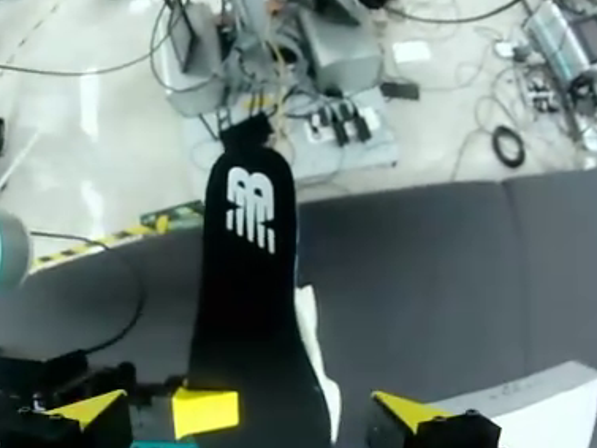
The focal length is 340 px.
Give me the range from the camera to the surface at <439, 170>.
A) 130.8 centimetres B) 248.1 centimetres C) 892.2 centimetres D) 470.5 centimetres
A
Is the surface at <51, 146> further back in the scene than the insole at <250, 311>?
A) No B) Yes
B
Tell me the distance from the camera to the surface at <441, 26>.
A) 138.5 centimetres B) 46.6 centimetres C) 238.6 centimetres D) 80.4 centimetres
A
